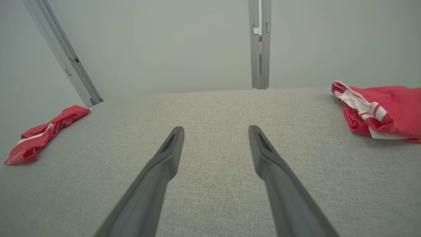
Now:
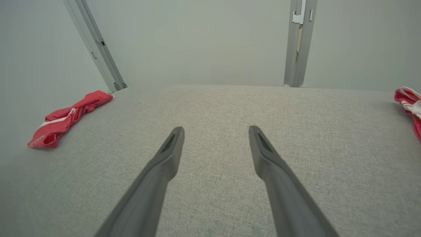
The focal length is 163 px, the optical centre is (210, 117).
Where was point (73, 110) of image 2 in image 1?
[51, 125]
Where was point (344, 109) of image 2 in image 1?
[292, 102]
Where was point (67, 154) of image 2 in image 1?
[48, 166]
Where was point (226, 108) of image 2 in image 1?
[196, 110]
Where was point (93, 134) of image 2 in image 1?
[72, 145]
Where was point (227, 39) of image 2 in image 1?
[198, 51]
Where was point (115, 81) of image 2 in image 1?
[92, 97]
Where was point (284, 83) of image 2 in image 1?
[252, 87]
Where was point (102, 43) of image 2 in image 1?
[76, 60]
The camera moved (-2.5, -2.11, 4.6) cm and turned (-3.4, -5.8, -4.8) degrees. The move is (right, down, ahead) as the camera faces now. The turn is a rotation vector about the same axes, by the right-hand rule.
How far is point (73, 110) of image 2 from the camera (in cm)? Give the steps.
In image 1: (51, 125)
Lens distortion: too large to triangulate
Estimated depth ≈ 42.7 cm
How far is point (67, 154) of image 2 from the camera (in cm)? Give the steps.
In image 1: (48, 166)
Lens distortion: too large to triangulate
Estimated depth ≈ 31.6 cm
